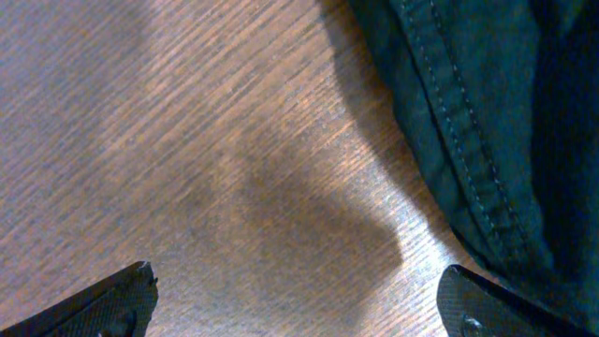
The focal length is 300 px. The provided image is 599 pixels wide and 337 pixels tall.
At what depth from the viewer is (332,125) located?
0.381ft

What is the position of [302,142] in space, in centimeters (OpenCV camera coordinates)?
(0.2, -0.9, 11.7)

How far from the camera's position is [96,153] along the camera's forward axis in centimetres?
12.2

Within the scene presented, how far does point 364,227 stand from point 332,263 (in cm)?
1.9

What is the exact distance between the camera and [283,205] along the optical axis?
119 mm

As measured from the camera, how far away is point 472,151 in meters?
0.097

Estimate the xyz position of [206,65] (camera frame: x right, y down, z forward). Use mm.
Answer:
(-35, -40, 118)

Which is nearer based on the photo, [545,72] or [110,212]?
[545,72]

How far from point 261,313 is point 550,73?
0.133 metres

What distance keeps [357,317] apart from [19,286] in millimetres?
141

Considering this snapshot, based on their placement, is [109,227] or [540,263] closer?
[540,263]

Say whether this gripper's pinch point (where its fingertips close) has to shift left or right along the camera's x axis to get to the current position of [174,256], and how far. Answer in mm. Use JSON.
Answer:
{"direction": "left", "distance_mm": 49}

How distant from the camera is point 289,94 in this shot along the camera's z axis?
0.382 feet

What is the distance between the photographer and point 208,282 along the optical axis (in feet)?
0.400

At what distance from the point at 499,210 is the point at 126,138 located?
5.42 inches

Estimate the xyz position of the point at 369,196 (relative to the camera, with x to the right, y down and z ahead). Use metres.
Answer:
(0.028, 0.011, 0.117)

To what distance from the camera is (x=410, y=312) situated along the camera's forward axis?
0.386 feet

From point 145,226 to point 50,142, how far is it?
0.052 m

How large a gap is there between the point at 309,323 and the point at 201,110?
9.4cm

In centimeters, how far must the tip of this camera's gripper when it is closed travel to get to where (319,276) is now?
2.7

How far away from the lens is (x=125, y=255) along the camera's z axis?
12.4 centimetres

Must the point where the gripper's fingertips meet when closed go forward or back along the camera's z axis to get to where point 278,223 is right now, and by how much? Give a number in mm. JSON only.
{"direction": "forward", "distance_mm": 24}

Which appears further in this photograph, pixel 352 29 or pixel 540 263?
pixel 352 29

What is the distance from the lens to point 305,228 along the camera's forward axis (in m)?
0.119

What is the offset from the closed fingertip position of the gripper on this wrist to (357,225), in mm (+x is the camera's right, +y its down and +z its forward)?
(23, -12, 23)
